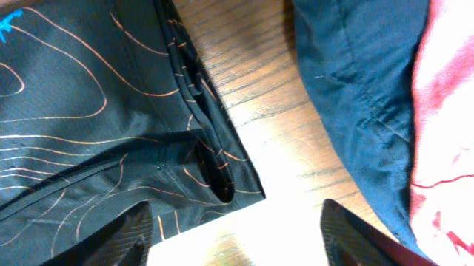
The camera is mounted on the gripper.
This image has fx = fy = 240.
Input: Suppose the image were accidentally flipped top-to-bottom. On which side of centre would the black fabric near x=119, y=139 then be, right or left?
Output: Left.
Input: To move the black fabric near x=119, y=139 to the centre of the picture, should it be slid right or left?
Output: Right.
